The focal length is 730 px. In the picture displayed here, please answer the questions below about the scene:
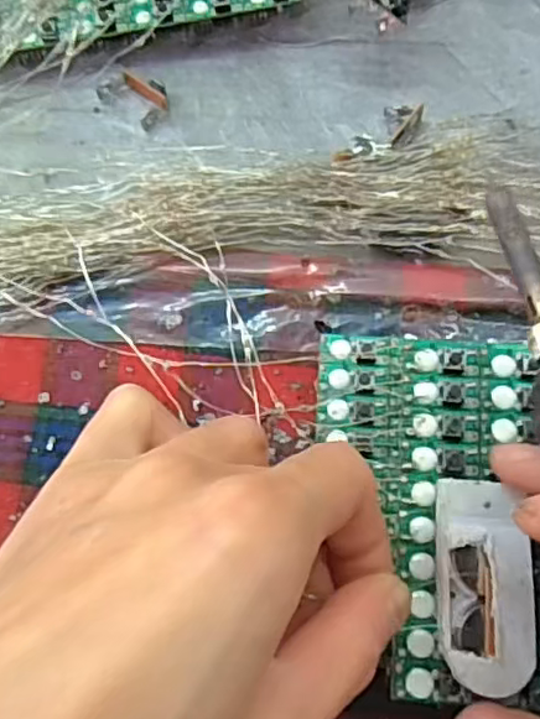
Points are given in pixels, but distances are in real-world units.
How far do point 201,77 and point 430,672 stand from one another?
219 millimetres

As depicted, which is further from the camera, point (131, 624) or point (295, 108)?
point (295, 108)

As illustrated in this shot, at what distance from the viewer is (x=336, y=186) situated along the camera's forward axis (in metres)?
0.244

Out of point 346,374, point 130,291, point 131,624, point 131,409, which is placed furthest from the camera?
point 130,291

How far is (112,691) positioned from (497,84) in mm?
246

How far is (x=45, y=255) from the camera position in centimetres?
24.8

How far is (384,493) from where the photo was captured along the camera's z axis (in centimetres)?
20.3

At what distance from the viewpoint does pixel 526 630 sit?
0.609 feet

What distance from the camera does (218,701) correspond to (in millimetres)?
119

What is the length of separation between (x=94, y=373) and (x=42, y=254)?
0.147 feet

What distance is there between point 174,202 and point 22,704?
0.165 m

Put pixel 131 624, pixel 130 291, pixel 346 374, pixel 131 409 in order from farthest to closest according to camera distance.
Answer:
pixel 130 291 > pixel 346 374 > pixel 131 409 > pixel 131 624

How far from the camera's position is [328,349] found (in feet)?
0.749

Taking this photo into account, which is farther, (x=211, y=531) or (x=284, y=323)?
(x=284, y=323)

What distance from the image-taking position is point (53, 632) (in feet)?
0.396

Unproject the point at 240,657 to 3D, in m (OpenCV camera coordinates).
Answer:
(-0.005, 0.049, 0.122)

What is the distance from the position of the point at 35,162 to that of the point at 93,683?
0.688 feet

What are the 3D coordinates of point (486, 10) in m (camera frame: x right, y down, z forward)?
(0.085, -0.137, 0.279)

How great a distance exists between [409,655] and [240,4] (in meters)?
0.227

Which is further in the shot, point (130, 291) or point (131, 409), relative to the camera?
point (130, 291)

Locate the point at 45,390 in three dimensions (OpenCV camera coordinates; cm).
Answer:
(-7.5, 1.0, 24.5)

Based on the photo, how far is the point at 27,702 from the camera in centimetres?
11.4

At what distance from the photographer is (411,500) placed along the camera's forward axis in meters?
0.201
